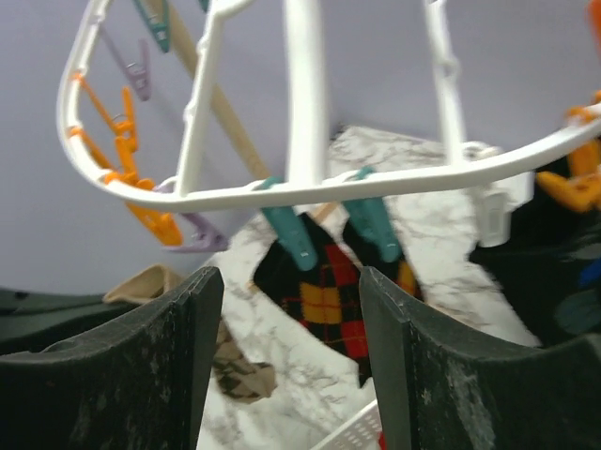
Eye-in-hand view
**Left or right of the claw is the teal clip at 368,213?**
Looks like right.

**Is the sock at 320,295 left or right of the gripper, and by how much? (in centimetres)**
Close to 1.8cm right.

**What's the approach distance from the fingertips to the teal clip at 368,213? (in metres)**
Around 0.068m forward.

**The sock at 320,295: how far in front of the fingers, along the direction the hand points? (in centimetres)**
4.9cm or so.

